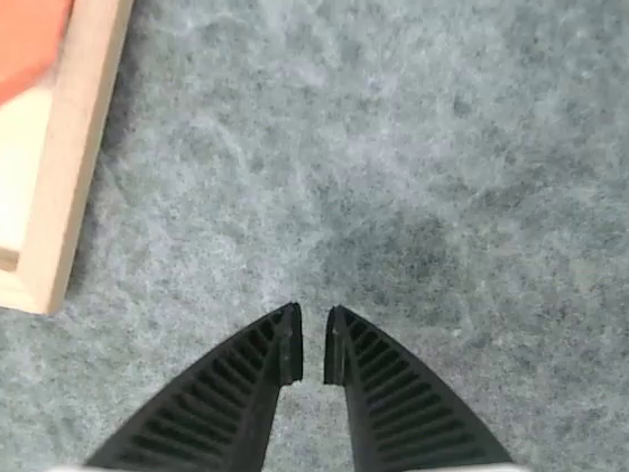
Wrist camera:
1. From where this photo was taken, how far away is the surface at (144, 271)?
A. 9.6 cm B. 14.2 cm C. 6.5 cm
B.
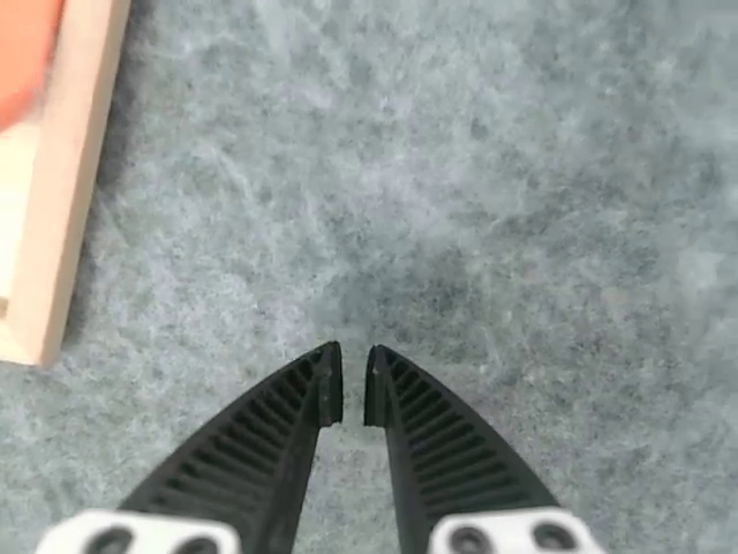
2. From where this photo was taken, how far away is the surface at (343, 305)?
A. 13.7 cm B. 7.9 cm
A.
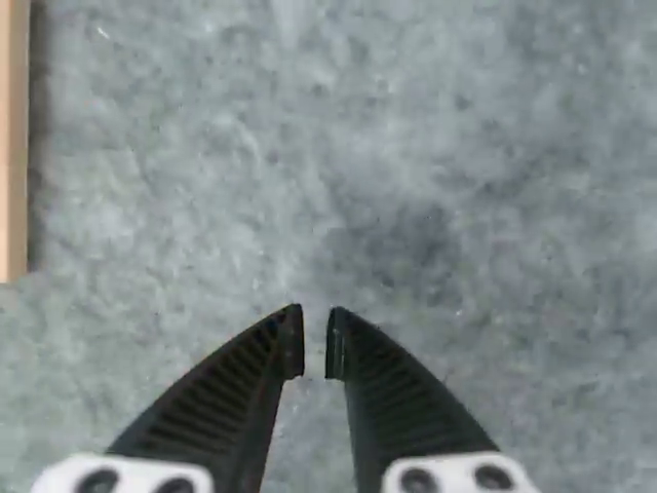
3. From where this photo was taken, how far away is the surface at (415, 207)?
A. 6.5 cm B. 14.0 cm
B.
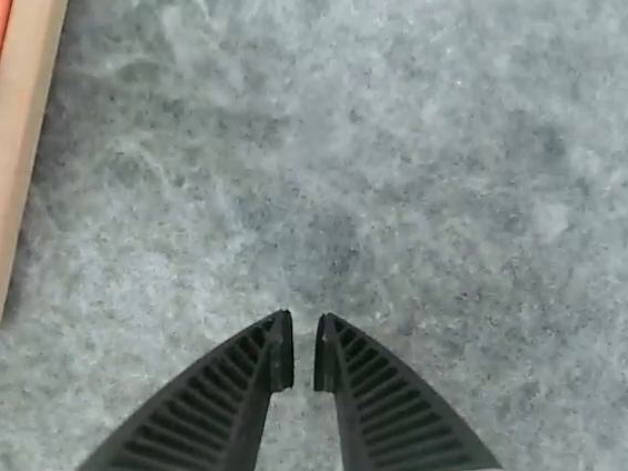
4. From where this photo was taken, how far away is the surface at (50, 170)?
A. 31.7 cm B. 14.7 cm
B.
